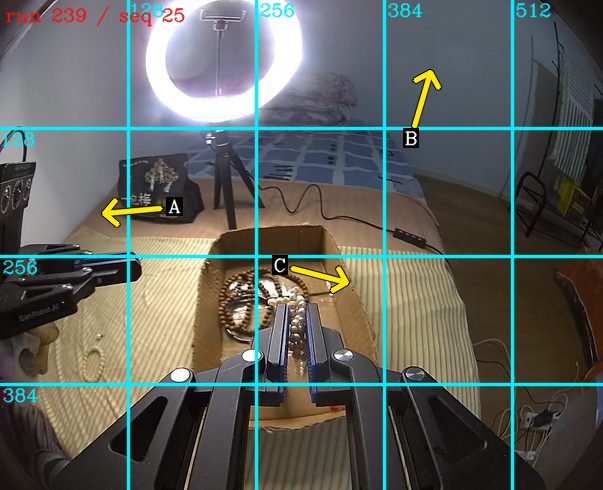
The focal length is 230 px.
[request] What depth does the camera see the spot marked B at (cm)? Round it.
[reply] 97 cm.
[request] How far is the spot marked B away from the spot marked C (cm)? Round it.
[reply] 160 cm.
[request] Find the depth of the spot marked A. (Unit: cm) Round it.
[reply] 51 cm.
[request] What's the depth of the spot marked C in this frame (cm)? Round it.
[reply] 28 cm.
